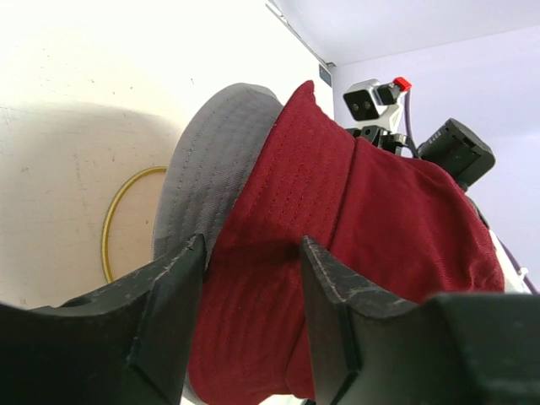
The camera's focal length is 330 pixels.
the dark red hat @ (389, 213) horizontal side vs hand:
Right
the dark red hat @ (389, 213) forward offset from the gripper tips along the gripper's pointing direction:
2.4 cm
